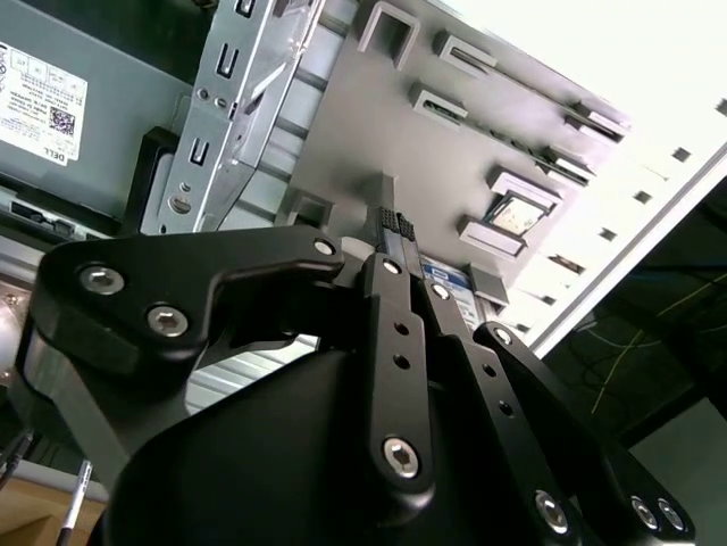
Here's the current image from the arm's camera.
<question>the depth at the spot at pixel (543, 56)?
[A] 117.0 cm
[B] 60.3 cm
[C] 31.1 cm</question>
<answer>C</answer>
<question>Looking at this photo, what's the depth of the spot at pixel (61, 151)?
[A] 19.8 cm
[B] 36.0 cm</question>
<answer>A</answer>
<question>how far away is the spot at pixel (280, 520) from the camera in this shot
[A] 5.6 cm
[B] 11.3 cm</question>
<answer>A</answer>
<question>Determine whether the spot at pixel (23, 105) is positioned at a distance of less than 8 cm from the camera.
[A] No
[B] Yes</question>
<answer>A</answer>
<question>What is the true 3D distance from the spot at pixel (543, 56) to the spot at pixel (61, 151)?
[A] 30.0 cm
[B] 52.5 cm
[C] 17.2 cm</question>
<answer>A</answer>
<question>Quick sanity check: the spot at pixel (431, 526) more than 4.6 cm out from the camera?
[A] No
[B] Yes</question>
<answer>B</answer>
